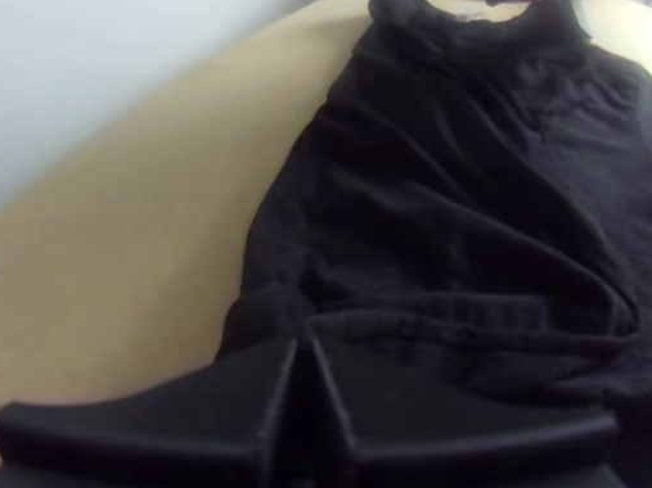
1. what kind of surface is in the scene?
smooth tan surface, looks like a tabletop
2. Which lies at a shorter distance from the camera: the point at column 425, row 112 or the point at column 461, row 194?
the point at column 461, row 194
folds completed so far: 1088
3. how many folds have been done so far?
1088 folds have been completed so far.
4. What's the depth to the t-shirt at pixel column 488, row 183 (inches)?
10.7 inches
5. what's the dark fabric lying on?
the tan surface
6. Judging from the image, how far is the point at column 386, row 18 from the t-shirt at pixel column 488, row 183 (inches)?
9.4 inches
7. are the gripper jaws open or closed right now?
look closed or nearly closed
